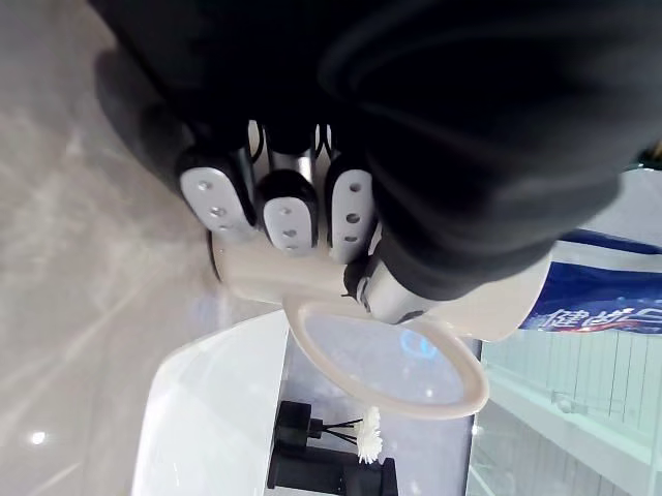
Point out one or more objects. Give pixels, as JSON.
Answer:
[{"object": "handle", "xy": [414, 385]}]

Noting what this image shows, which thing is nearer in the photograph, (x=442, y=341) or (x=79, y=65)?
(x=79, y=65)

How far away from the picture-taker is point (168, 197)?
112 millimetres

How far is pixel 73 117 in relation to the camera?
72 millimetres

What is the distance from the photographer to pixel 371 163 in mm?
74

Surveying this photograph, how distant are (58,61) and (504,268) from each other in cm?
11.2

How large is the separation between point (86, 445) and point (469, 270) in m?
0.12

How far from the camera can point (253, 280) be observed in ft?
0.50

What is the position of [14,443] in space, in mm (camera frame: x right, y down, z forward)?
(-71, 40, 68)

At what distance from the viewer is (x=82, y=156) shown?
0.08 meters

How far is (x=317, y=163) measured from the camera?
4.32 inches

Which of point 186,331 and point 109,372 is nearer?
point 109,372

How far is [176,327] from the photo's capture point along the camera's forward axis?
133 mm

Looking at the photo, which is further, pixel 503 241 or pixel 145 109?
pixel 145 109

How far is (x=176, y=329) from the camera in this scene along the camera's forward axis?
133 mm

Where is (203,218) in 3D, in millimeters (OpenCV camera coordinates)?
(-44, -13, 101)

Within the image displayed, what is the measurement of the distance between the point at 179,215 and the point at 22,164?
57 millimetres
